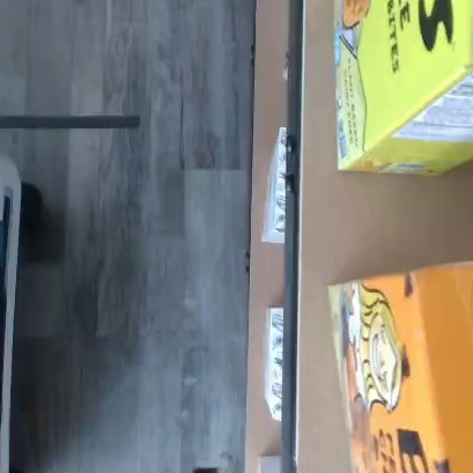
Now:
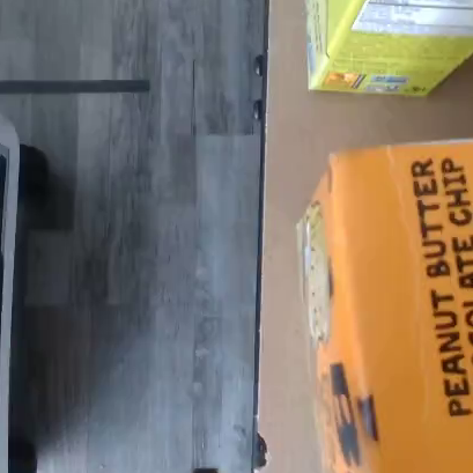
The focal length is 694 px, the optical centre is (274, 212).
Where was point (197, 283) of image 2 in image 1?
[185, 314]
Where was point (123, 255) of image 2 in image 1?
[112, 286]
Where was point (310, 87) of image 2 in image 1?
[339, 167]
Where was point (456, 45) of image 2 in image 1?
out of view
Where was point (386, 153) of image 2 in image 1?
[454, 271]
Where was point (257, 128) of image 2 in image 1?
[243, 164]
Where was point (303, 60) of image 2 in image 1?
[333, 144]
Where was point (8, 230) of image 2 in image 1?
[10, 268]
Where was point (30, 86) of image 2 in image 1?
[22, 121]
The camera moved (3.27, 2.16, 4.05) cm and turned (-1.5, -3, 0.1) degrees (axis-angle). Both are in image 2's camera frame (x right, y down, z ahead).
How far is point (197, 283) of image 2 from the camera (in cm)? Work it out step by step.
Same point in image 1: (185, 314)
Lens distortion: small
Without the rotation = (185, 314) rotated by (1.5, 3, -0.1) degrees = (222, 295)
Parallax in x = 222 − 197 = 25 px
Pixels from centre = 222 − 274 = -52 px
Depth = (focal length × move right − pixels from centre × move ahead) / parallax = (694 × 3.27 − (-52) × 4.05) / 25 = (2269.38 − (-210.6)) / 25 = 2479.98 / 25 = 99.2 cm
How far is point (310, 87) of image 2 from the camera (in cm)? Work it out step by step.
Same point in image 1: (339, 167)
Lens distortion: small
Without the rotation = (339, 167) rotated by (1.5, 3, -0.1) degrees = (376, 148)
Parallax in x = 376 − 310 = 66 px
Pixels from centre = 376 − 274 = 102 px
Depth = (focal length × move right − pixels from centre × move ahead) / parallax = (694 × 3.27 − 102 × 4.05) / 66 = (2269.38 − 413.1) / 66 = 1856.28 / 66 = 28.1 cm
